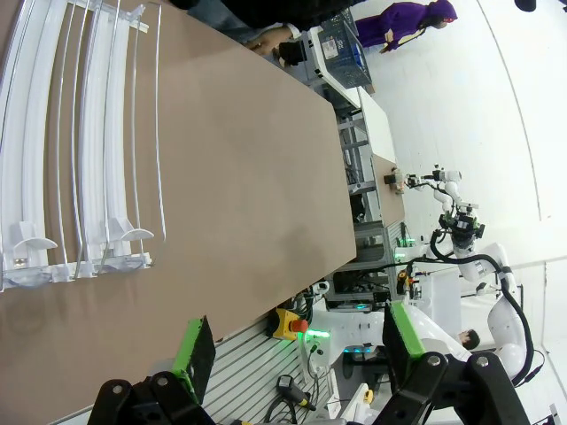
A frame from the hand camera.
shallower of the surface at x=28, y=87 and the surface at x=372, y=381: The surface at x=28, y=87
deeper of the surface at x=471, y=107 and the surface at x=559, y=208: The surface at x=471, y=107
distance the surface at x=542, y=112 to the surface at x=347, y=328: 4.5 m
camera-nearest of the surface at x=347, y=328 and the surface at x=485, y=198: The surface at x=347, y=328
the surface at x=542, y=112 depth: 3.3 m
